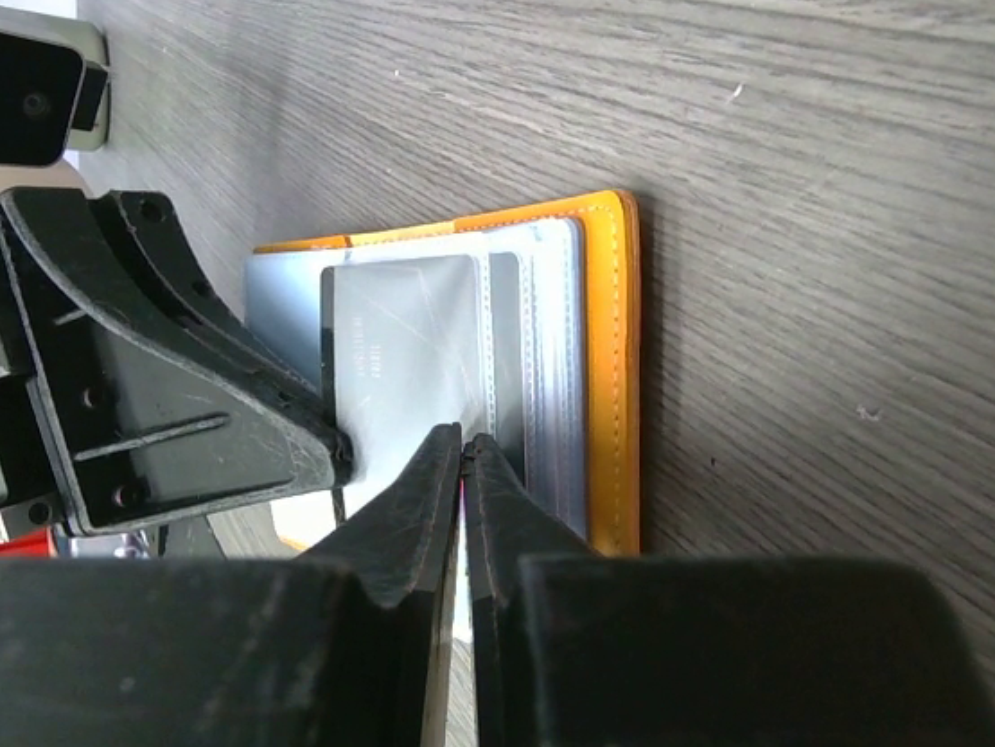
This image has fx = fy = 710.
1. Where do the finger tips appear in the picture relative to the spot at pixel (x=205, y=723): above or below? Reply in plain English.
The finger tips appear above the spot at pixel (x=205, y=723) in the picture.
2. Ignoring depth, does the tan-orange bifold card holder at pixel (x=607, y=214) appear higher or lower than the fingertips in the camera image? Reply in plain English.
The tan-orange bifold card holder at pixel (x=607, y=214) is higher in the camera image.
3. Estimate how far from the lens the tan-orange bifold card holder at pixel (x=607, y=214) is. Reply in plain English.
125 millimetres, roughly.
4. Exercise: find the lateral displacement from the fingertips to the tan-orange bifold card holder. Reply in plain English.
I'd say 26 millimetres right.
